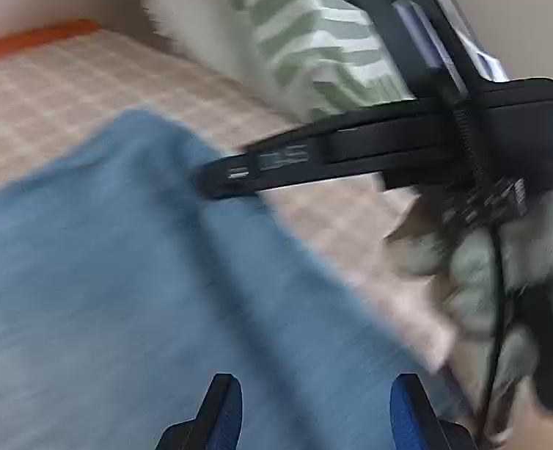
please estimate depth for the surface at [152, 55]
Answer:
It's 524 mm away.
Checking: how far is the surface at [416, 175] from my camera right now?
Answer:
Approximately 138 mm.
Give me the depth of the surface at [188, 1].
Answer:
Depth: 553 mm.
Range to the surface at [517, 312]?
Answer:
Roughly 144 mm from the viewpoint.
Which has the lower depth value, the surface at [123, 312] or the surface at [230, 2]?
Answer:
the surface at [123, 312]
